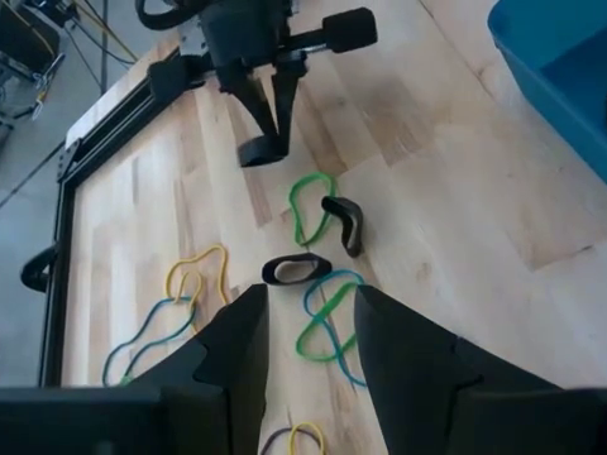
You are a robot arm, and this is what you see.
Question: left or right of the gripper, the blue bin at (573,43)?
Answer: right

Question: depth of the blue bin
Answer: 27.0 cm

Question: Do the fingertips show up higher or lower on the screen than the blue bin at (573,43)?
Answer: lower

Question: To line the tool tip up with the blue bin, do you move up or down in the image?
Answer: up

